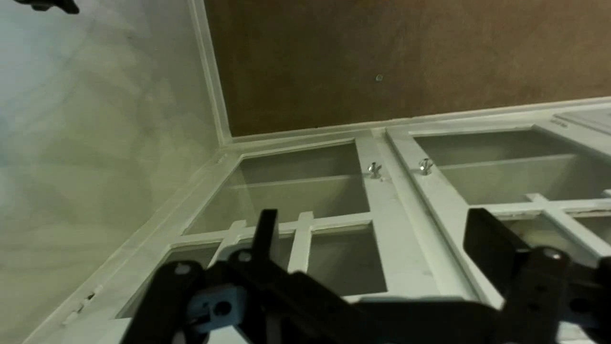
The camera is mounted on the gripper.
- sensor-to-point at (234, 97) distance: 1285 mm
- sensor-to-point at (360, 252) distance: 553 mm
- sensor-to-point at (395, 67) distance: 1178 mm
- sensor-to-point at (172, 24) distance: 962 mm
